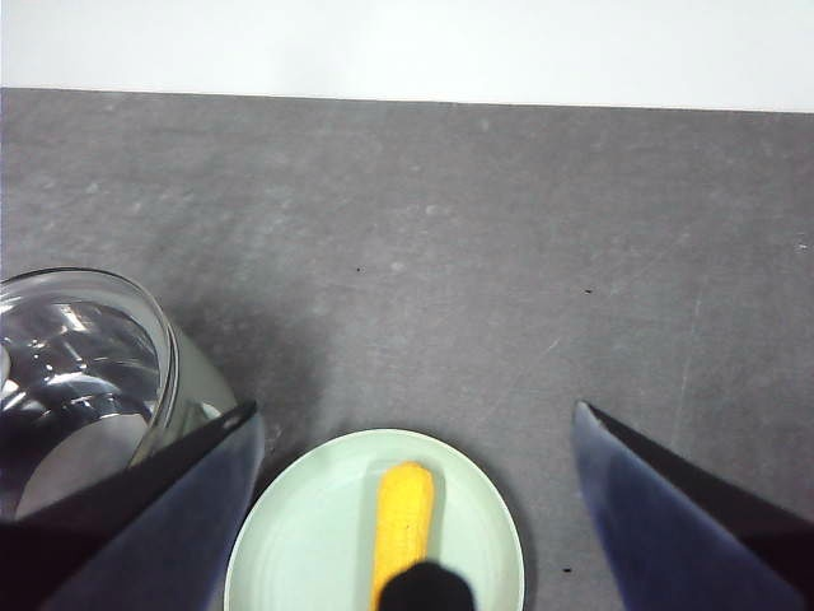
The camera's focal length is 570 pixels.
Input: Which ways, and how much each, should the gripper shift so its fingertips land on the plate located at (319, 536)?
Output: Left: 6.9 centimetres; down: 23.4 centimetres; forward: 21.0 centimetres
